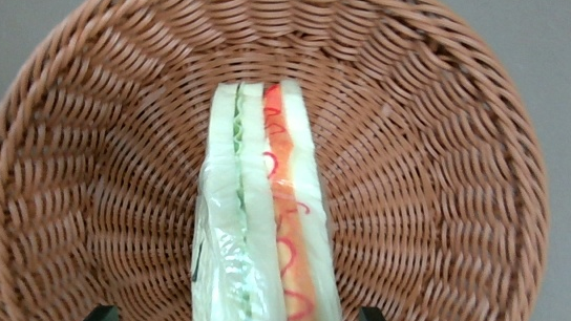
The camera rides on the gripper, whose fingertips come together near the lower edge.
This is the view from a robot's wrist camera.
<question>What is the projected distance from the fingertips to the basket at <70, 189> along the approach direction?</question>
<answer>Around 83 millimetres</answer>
<question>is the basket at <70, 189> left of the jaws</question>
<answer>Yes</answer>
<question>State the gripper-frame displacement from the fingertips to the sandwich at <263, 241>.</question>
<answer>Right: 9 millimetres, up: 31 millimetres, back: 3 millimetres</answer>
